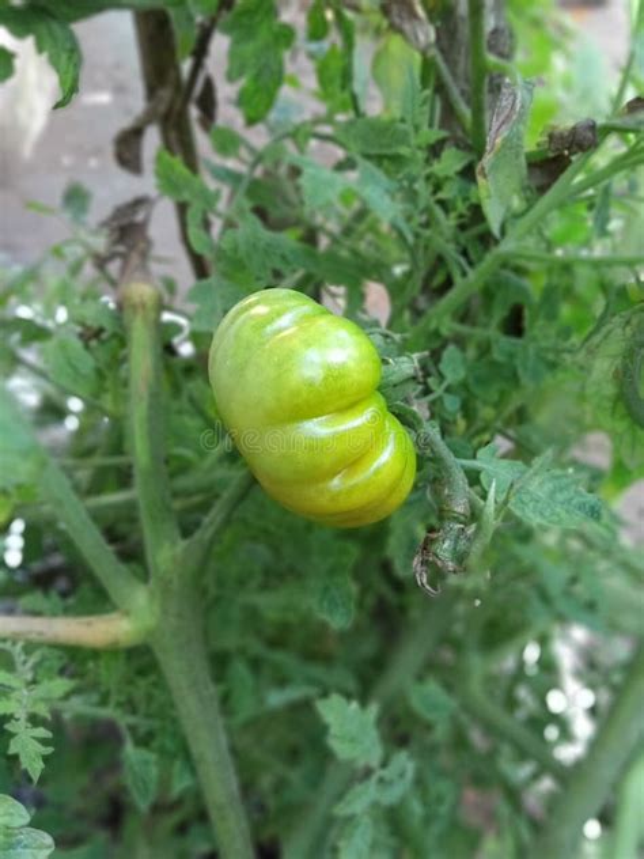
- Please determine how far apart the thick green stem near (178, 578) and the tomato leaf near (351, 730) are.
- The real-world distance between the thick green stem near (178, 578) and the tomato leaf near (351, 730) is approximately 8.9 cm.
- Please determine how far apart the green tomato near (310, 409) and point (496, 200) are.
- The real-world distance between the green tomato near (310, 409) and point (496, 200) is approximately 9.2 cm.
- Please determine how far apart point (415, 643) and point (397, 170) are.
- The real-world distance between point (415, 643) and point (397, 170) is approximately 27.9 cm.
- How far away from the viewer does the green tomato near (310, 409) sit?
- Along the camera's viewing axis, the green tomato near (310, 409) is 37.7 cm out.
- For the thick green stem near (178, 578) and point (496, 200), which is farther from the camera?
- Comparing how far the thick green stem near (178, 578) and point (496, 200) are from the camera, the farther is the thick green stem near (178, 578).
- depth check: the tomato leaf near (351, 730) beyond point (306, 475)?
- Yes
